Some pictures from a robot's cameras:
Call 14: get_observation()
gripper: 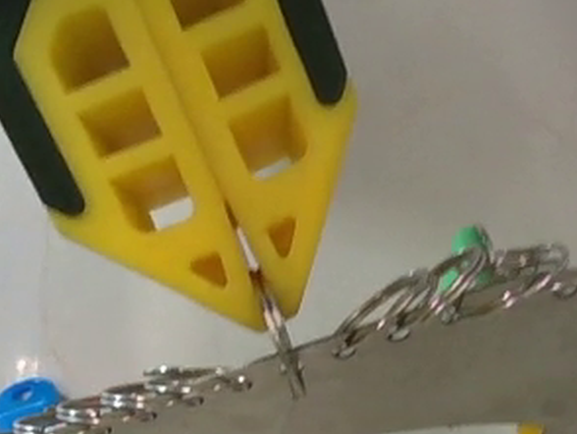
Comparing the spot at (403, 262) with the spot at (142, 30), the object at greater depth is the spot at (403, 262).
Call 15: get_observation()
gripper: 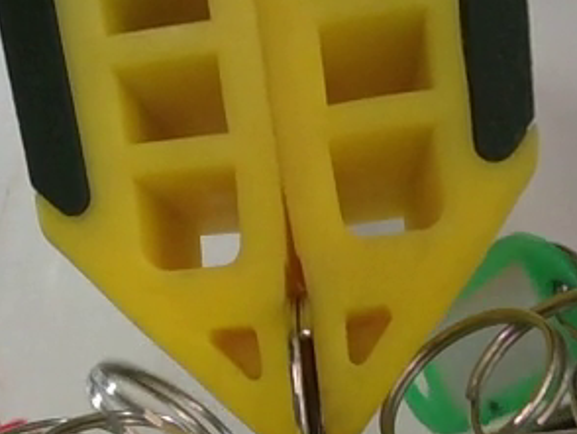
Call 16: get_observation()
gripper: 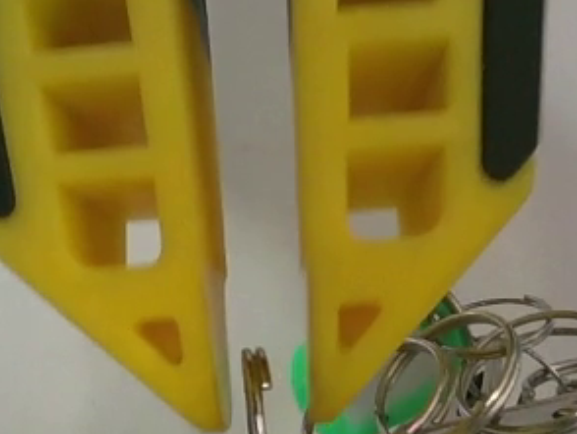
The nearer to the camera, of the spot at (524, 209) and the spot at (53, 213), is the spot at (53, 213).
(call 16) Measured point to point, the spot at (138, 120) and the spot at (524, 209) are nine inches apart.
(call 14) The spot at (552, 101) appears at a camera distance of eleven inches.
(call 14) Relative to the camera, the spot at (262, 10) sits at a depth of five inches.
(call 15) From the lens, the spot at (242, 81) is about three inches away.
